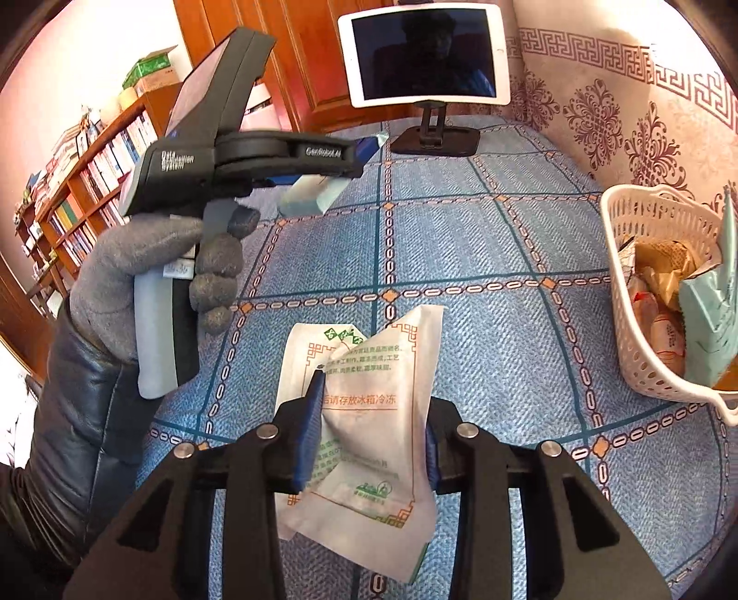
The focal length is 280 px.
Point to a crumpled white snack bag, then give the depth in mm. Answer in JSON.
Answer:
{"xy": [369, 415], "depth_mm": 98}

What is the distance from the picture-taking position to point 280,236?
0.973 ft

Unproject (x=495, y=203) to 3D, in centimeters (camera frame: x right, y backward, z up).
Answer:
(13.4, -26.2, 10.6)

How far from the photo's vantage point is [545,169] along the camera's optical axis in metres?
0.295

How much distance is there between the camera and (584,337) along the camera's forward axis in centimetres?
15.2

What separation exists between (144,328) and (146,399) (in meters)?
0.049

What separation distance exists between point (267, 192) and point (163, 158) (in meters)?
0.331

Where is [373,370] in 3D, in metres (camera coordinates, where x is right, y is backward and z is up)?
(0.003, -0.104, -0.024)

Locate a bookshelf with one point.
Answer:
[86, 184]

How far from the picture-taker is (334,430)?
10.3 centimetres

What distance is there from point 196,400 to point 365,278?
6.61 inches

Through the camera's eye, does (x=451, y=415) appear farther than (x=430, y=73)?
No

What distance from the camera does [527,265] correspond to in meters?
0.202

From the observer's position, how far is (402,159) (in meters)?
0.372

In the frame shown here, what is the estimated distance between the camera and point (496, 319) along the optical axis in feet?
0.586

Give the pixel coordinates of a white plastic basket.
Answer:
(636, 296)

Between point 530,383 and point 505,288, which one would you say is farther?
point 505,288

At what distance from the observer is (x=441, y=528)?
0.106 meters

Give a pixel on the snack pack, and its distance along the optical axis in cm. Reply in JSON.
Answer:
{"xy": [313, 193], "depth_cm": 20.2}

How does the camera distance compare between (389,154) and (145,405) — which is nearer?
(145,405)

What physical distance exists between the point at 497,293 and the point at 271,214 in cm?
28.2
